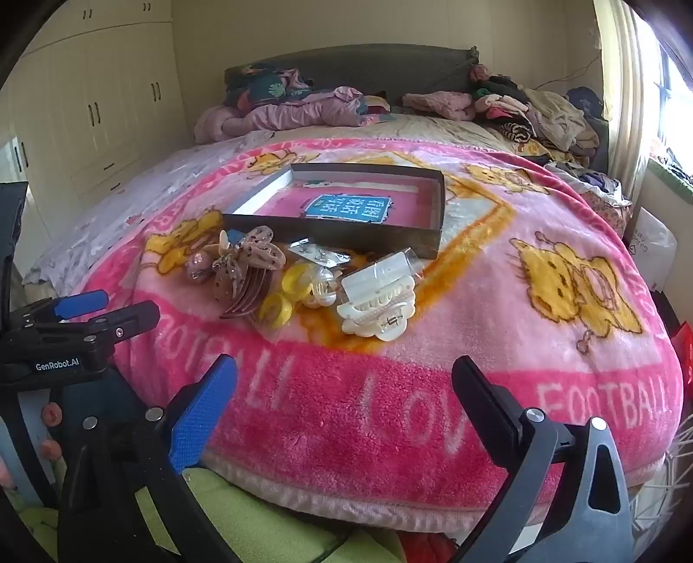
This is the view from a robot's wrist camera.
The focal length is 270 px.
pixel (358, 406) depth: 18.7 centimetres.
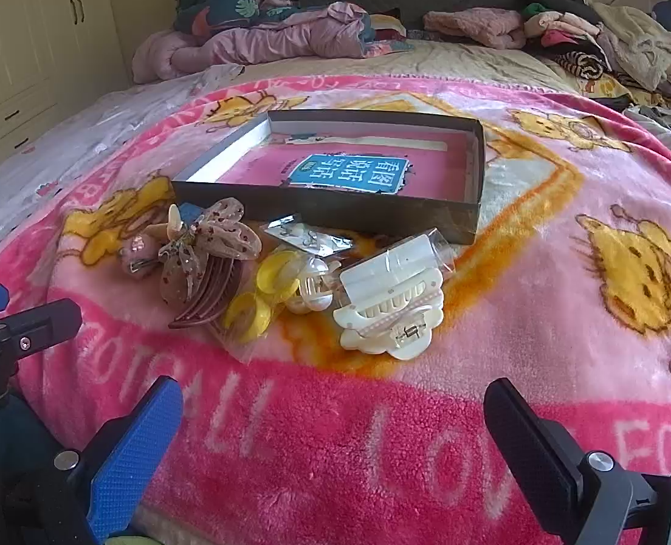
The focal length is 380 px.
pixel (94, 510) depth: 5.5 centimetres.
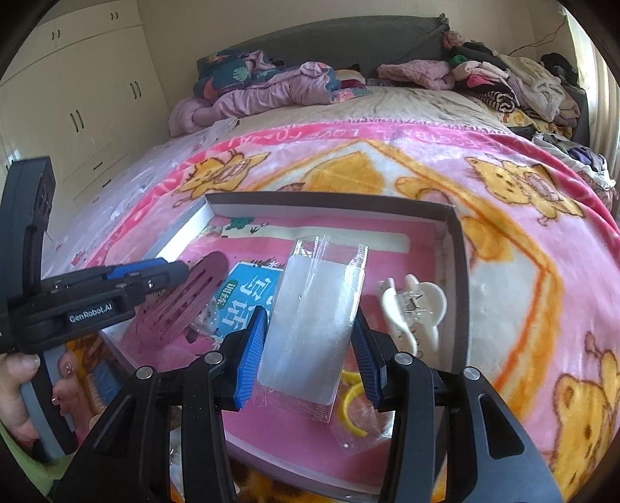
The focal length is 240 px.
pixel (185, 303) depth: 18.3 centimetres.
